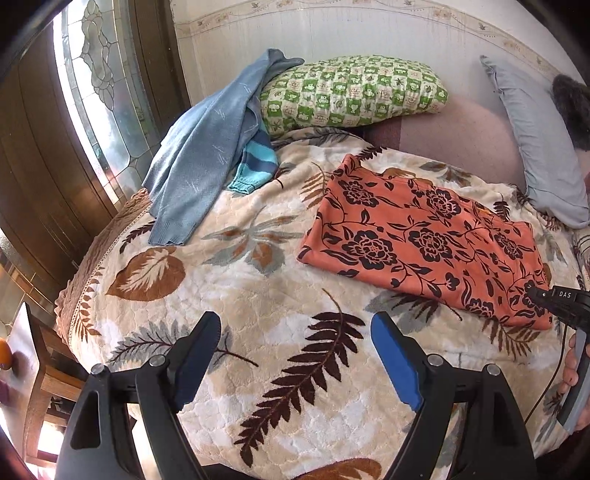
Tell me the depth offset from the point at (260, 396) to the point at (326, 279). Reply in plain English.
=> 3.8in farther.
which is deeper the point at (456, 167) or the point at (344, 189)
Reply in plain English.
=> The point at (456, 167) is the more distant one.
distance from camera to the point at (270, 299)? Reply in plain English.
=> I'd say 10.5in.
